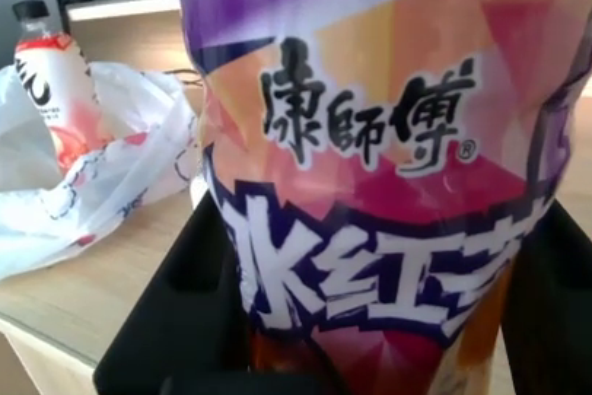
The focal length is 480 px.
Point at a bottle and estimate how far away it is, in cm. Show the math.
Position in the image: (53, 69)
Endpoints: (28, 94), (87, 67)
Apparent size = √((87 − 28)² + (94 − 67)²) = 65 px
Physical size ≈ 6.4 cm
Depth = focal length × physical size ÷ apparent size = 480 × 6.4 ÷ 65 = 47.3 cm
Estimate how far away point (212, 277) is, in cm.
8.5
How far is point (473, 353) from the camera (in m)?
0.086
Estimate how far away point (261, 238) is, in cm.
7.0
